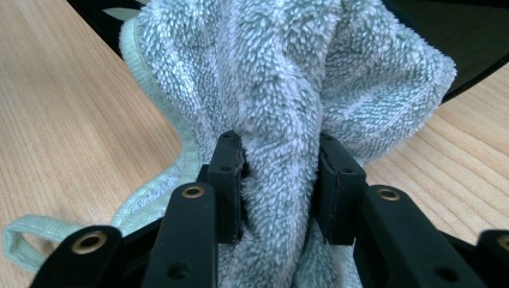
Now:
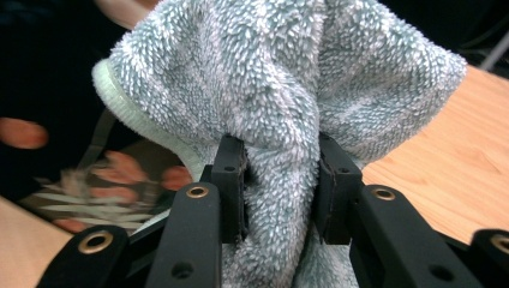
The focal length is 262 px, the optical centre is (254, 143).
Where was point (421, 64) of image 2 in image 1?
moved
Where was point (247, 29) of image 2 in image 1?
moved
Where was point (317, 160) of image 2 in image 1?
moved
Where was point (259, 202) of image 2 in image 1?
moved
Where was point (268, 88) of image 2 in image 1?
moved
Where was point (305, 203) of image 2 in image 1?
moved
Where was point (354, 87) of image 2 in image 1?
moved
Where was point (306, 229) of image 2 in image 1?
moved
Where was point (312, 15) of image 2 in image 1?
moved
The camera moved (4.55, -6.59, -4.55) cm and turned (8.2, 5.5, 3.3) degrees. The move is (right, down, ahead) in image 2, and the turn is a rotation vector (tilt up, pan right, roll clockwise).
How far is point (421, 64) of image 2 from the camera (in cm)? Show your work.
In image 1: it moved, so can't triangulate
Depth: about 8.2 cm
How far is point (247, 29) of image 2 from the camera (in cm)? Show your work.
In image 1: it moved, so can't triangulate
Depth: about 7.7 cm
